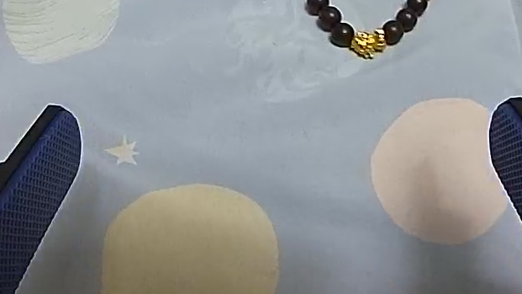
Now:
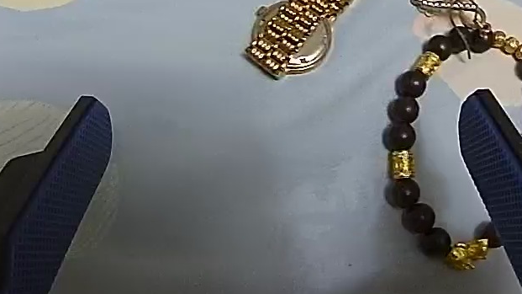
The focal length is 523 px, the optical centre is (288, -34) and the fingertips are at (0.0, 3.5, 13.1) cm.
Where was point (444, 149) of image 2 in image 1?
out of view
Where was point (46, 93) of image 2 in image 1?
out of view
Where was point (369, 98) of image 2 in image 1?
out of view
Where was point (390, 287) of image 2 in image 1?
[308, 65]
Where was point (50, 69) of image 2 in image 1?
out of view
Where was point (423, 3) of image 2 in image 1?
out of view
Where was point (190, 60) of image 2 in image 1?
out of view
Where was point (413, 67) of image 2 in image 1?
out of view
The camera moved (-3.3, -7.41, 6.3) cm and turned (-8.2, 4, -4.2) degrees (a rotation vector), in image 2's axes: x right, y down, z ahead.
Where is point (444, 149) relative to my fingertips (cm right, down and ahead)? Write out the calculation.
In image 1: out of view, so can't triangulate
Estimated depth ≈ 13.6 cm
Right of the camera ≈ 4.4 cm
Down from the camera ≈ 5.1 cm
Offset = (right, down, depth) − fingertips = (4.4, 5.1, 13.6) − (0.0, 3.5, 13.1) = (4.4, 1.6, 0.5) cm
If I closed now, would that point be between the fingertips? maybe
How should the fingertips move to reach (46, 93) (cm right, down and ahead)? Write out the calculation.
In image 1: out of view, so can't triangulate
Estimated depth ≈ 13.3 cm
Right of the camera ≈ -6.8 cm
Down from the camera ≈ 3.6 cm
Offset = (right, down, depth) − fingertips = (-6.8, 3.6, 13.3) − (0.0, 3.5, 13.1) = (-6.8, 0.1, 0.2) cm
If I closed now, would that point be between the fingertips? no
